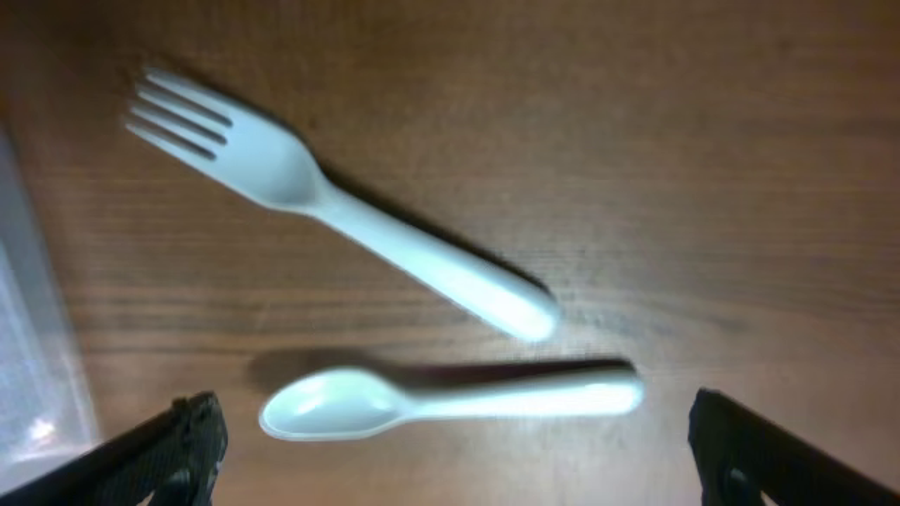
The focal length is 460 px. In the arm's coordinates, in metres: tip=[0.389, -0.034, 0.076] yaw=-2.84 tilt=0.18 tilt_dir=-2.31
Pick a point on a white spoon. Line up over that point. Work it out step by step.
White spoon: pixel (342, 402)
Spot straight below the gripper: (413, 278)
Gap right in the image ≈ -0.030 m
Gap up in the image ≈ -0.052 m
Image right, in the arm's axes = (cos(yaw), sin(yaw)) = (cos(-2.84), sin(-2.84)) = (-0.955, -0.297)
Image up, in the arm's axes = (-sin(yaw), cos(yaw)) = (0.297, -0.955)
Move = gap right × image right + gap up × image up = -0.030 × (-0.955, -0.297) + (-0.052) × (0.297, -0.955) = (0.013, 0.059) m
New position = tip + move = (0.389, -0.034) + (0.013, 0.059) = (0.402, 0.025) m
Length of the move = √(0.013² + 0.059²) = 0.060 m
Lined up before the move (within 0.02 m)? 0.060 ≥ 0.02, so no
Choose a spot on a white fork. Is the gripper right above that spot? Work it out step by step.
White fork: pixel (245, 152)
Spot straight below the gripper: (413, 278)
Gap right in the image ≈ -0.054 m
Gap up in the image ≈ 0.046 m
Image right, in the arm's axes = (cos(yaw), sin(yaw)) = (cos(-2.84), sin(-2.84)) = (-0.955, -0.297)
Image up, in the arm's axes = (-sin(yaw), cos(yaw)) = (0.297, -0.955)
Move = gap right × image right + gap up × image up = -0.054 × (-0.955, -0.297) + 0.046 × (0.297, -0.955) = (0.065, -0.028) m
New position = tip + move = (0.389, -0.034) + (0.065, -0.028) = (0.454, -0.062) m
Length of the move = √(0.065² + (-0.028)²) = 0.071 m
Lined up (within 0.02 m)? 0.071 ≥ 0.02, so no
